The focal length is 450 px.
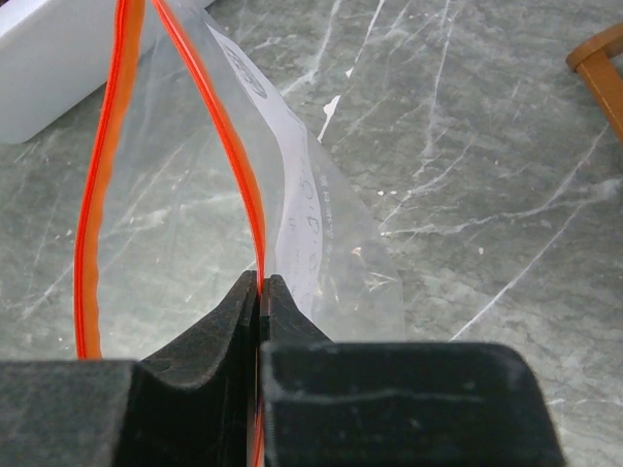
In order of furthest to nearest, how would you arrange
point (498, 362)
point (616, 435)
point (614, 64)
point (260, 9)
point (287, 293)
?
point (260, 9) → point (614, 64) → point (616, 435) → point (287, 293) → point (498, 362)

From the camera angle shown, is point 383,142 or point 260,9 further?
point 260,9

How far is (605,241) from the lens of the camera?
36.2 centimetres

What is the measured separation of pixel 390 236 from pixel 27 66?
328 mm

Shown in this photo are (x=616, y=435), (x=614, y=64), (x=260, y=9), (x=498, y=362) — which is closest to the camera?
(x=498, y=362)

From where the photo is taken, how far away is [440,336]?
366 mm

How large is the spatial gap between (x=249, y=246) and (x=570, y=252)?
261 mm

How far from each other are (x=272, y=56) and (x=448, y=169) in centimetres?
19.5

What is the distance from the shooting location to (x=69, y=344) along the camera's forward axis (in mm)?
405

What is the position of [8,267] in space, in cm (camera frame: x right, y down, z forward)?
(-30.4, 3.4, 42.5)

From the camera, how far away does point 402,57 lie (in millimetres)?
407

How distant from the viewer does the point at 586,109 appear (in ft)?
1.246

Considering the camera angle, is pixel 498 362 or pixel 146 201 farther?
pixel 146 201

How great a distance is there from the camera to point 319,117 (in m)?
0.408

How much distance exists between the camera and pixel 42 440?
0.098 feet

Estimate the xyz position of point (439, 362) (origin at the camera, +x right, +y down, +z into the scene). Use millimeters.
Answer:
(10, 10, 35)

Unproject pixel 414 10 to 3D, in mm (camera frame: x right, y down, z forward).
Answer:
(93, -204, 413)

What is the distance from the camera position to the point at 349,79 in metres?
0.410

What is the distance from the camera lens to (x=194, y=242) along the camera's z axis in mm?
404

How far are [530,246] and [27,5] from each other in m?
0.416

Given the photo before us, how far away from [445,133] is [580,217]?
0.408ft

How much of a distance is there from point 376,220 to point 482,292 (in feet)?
0.332
